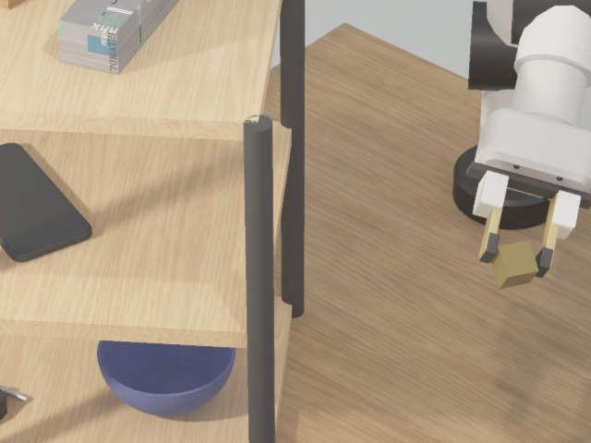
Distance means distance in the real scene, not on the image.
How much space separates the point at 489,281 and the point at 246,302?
414 millimetres

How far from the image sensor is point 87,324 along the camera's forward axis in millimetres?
1730

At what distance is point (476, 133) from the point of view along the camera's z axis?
7.512 feet

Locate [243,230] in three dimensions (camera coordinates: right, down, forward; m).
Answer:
(-0.042, 0.007, 1.822)

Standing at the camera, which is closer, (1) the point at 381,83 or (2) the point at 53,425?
(2) the point at 53,425

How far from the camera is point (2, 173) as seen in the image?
1.868m

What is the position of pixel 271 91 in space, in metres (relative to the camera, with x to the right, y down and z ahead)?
(-0.025, -0.134, 2.349)

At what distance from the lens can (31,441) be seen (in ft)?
6.261

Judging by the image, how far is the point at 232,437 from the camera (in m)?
1.913

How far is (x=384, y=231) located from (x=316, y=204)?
0.077 m

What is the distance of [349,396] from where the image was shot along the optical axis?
6.485 ft

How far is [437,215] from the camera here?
2.182 metres

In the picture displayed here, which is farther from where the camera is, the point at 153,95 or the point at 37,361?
the point at 37,361

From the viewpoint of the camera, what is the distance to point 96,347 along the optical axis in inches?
78.90

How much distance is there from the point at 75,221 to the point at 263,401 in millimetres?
216

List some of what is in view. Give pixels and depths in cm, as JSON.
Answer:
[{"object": "block", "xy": [514, 264], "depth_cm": 170.2}, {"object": "phone", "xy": [34, 209], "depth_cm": 182.9}]

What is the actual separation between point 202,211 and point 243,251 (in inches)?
2.43
